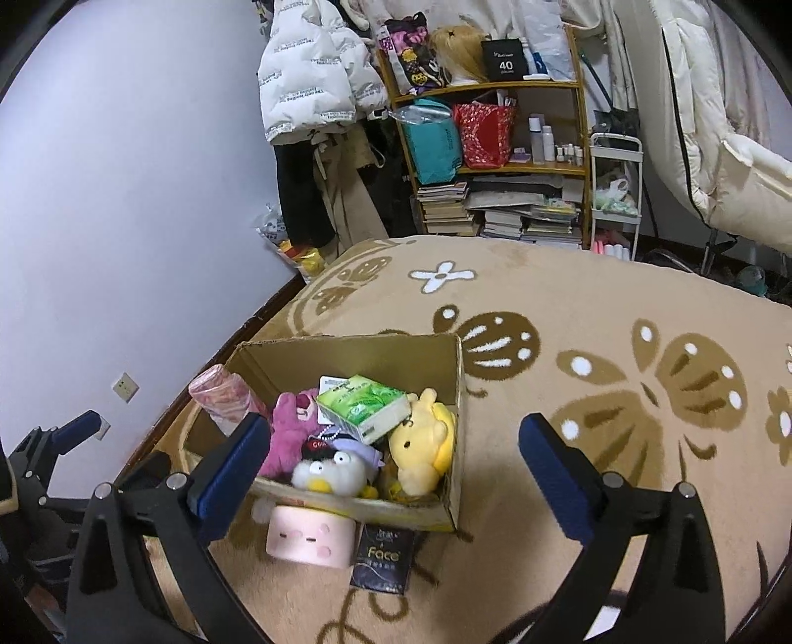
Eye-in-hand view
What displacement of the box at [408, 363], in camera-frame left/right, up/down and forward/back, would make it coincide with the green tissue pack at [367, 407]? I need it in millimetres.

35 millimeters left, then 32 millimeters down, then 41 millimeters back

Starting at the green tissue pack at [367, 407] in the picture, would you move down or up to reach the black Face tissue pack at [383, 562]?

down

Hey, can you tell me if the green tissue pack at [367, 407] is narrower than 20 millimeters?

no

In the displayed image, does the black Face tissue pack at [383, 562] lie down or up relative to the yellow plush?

down

